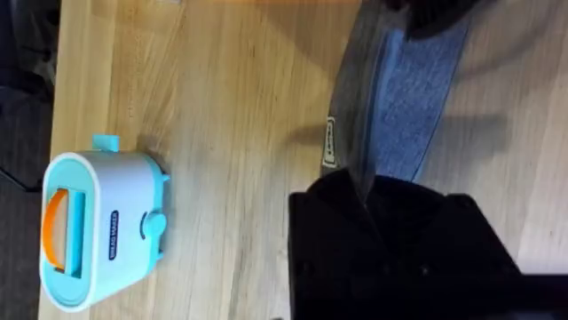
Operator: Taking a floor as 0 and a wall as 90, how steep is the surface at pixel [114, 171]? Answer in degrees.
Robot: 88
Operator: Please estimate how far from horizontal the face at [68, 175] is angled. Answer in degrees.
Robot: 3
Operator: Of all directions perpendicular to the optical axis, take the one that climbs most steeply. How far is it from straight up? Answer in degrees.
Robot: 71
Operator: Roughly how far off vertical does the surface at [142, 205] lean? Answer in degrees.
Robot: 1
